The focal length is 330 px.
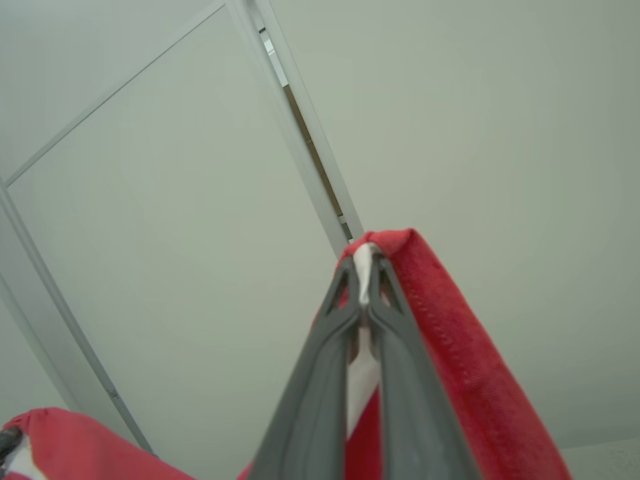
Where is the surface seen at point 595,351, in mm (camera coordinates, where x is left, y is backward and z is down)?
(-519, -564, 212)

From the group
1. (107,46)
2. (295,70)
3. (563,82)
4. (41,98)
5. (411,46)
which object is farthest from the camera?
(41,98)

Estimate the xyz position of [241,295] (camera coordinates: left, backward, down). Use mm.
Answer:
(187, -830, 137)

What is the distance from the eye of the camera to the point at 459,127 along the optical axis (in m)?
0.569

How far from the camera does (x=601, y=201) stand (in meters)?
0.507

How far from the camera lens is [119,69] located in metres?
0.756

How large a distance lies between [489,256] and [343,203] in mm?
304

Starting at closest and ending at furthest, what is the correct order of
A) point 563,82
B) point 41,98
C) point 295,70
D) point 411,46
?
point 563,82 < point 411,46 < point 295,70 < point 41,98

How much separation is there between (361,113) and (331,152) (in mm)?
95

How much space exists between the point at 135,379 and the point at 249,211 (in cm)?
70.0

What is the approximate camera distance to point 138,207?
869 mm

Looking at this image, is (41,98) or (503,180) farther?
(41,98)

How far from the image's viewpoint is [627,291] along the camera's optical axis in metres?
0.521

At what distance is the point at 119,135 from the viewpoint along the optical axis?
0.828 metres

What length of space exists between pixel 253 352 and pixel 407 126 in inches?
25.70

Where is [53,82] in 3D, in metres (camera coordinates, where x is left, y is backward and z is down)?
(0.639, -0.831, -0.379)

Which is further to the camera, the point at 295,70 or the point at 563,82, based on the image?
the point at 295,70

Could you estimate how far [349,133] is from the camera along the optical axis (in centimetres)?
64.7

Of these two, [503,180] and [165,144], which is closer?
[503,180]

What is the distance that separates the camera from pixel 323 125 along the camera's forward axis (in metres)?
0.662

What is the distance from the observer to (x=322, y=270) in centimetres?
73.4

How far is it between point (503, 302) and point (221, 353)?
27.75 inches

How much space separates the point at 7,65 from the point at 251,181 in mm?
731
